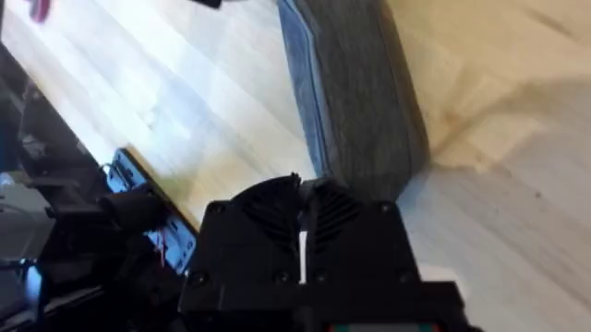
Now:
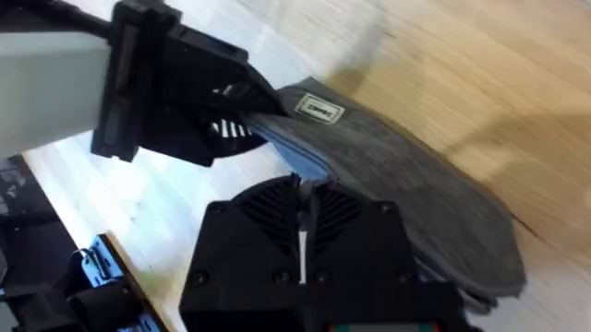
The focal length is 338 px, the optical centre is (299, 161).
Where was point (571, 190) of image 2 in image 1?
out of view
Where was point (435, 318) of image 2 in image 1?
on the gripper
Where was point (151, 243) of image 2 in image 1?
[170, 146]
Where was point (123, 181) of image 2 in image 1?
[137, 90]
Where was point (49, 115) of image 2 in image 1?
out of view
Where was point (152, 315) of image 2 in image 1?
[178, 216]
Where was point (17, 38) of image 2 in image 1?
out of view
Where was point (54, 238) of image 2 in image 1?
[80, 178]
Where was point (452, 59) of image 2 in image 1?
out of view
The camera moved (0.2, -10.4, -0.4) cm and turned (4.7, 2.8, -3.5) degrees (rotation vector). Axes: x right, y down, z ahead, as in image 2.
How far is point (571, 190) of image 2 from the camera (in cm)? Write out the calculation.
Match in image 1: out of view, so can't triangulate
Depth: about 23.7 cm
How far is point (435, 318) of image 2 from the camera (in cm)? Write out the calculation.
Match in image 1: it moves with the camera, so can't triangulate
Depth: about 9.4 cm
